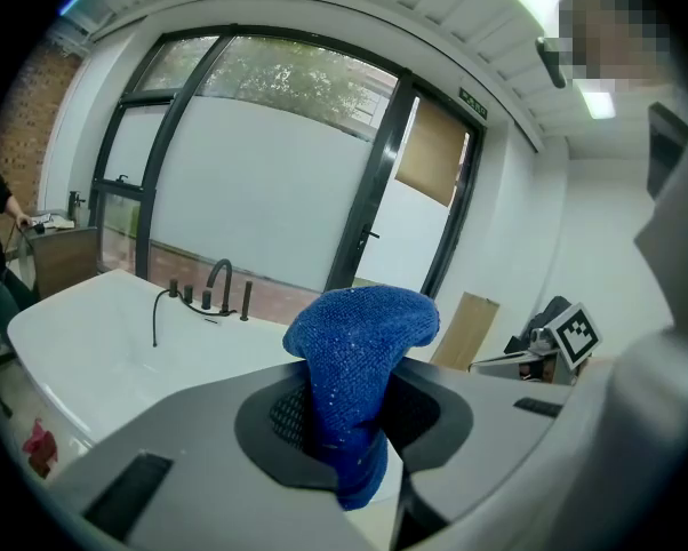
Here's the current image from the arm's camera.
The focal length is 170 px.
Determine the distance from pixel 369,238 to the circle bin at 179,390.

I don't see any circle bin in this image.

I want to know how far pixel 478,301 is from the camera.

Around 1.19 meters.

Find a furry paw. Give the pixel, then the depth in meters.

I can't tell, because I don't see any furry paw.

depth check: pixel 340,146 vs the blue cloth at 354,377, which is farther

I think pixel 340,146.

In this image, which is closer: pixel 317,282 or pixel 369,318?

That's pixel 369,318.

